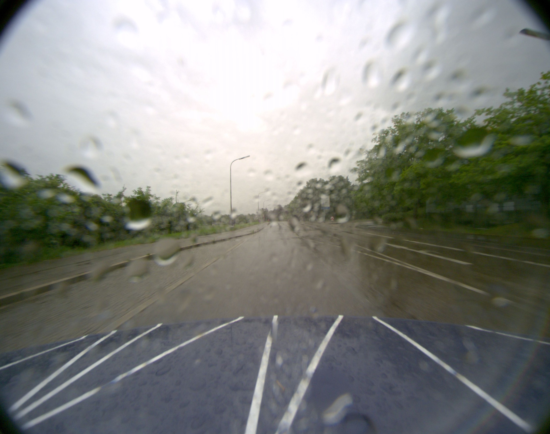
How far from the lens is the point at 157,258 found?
863cm

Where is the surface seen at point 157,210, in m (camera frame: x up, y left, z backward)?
(0.87, 11.61, -18.84)

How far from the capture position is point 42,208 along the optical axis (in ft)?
25.0

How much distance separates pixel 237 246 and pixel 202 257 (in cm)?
287

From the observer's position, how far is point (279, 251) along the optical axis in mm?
8883

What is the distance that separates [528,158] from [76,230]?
81.5ft

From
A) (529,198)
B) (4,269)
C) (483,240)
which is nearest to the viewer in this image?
(4,269)

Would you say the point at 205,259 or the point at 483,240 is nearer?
the point at 205,259

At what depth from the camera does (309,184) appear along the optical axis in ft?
255

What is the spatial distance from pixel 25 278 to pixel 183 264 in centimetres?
407

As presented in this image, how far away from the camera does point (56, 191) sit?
11185mm

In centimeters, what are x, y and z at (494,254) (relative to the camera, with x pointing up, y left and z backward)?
(-123, -750, -665)

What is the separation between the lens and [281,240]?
13547 mm

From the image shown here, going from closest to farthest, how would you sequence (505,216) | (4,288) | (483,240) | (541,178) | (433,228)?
(4,288) → (483,240) → (541,178) → (433,228) → (505,216)

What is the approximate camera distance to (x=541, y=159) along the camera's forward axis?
9.74 m

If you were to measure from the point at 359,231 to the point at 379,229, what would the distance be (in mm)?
2566

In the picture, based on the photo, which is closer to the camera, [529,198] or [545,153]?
[545,153]

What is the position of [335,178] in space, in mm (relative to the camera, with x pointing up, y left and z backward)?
(13939, -20323, -66113)

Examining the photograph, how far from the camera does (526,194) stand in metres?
17.7

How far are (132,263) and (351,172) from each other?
22747 mm

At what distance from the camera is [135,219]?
614 inches

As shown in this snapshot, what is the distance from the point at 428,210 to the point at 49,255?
38.9m

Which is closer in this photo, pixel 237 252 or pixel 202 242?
pixel 237 252
